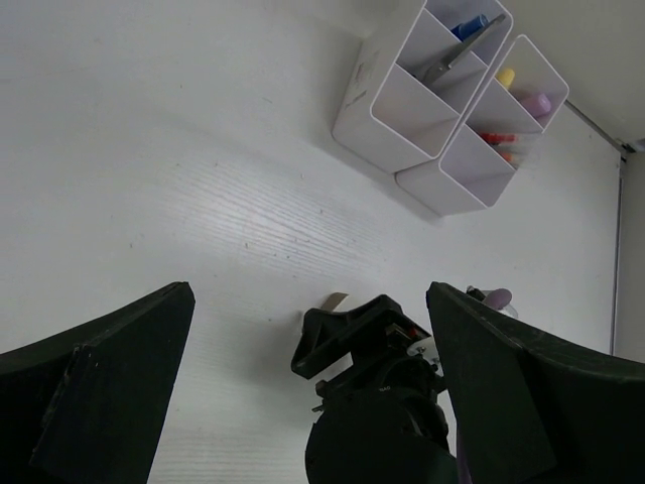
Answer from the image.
**Estimate the camera's range to the tray at x=388, y=111. No need to be exact.**
0.43 m from the camera.

**Along the gripper's forward direction, how far do the fingertips have left to the blue marker at x=466, y=27? No need to be exact.**
That'd be 0.32 m.

**Side offset from my fingertips to the blue marker at x=466, y=27? No need to be exact.**
0.14 m to the right.

